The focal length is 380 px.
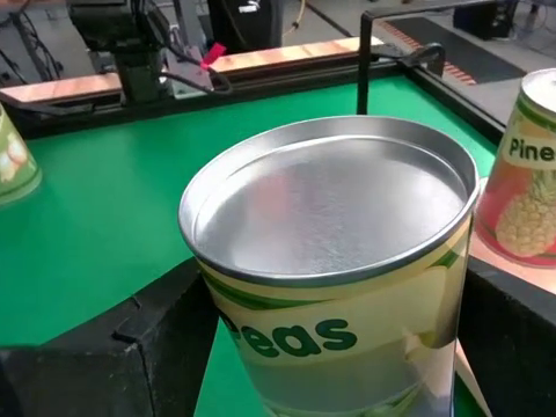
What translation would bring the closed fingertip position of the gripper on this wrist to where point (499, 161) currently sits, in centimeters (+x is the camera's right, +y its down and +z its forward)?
(10.8, -4.5, 9.9)

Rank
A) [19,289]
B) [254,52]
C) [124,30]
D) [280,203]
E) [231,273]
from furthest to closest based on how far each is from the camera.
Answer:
[254,52] > [124,30] > [19,289] > [280,203] > [231,273]

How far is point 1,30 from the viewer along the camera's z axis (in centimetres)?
131.4

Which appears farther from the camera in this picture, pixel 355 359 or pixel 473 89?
pixel 473 89

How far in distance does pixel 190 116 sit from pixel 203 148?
80 mm

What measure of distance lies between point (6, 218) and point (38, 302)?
0.395 feet

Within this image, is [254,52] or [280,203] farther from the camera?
[254,52]

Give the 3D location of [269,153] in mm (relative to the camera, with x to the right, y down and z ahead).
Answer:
(-2, -16, 111)

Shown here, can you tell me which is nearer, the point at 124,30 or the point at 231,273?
the point at 231,273

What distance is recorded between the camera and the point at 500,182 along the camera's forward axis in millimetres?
206

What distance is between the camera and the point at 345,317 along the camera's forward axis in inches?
2.75

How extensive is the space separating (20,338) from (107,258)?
0.250 ft

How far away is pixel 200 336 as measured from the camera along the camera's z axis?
0.288 ft

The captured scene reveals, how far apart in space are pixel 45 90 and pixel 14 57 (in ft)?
3.46

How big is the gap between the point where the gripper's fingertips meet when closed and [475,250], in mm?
167

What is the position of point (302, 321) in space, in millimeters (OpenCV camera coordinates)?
(5, 21, 72)

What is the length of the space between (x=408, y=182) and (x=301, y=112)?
398mm

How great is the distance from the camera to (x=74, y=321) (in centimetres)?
27.2

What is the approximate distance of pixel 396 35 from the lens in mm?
2805

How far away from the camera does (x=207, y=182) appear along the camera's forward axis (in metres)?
0.10

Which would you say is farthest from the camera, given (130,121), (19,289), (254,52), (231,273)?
(254,52)

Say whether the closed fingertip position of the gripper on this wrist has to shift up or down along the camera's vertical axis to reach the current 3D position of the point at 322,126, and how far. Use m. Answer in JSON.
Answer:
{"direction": "up", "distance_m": 0.042}

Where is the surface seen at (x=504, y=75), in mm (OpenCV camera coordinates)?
(1390, -815, 2201)

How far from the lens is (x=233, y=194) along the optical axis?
0.10m

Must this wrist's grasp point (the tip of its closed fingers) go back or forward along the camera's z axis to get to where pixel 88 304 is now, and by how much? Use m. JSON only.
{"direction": "forward", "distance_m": 0.174}

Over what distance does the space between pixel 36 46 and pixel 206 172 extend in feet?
5.31

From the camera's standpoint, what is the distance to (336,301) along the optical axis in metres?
0.07
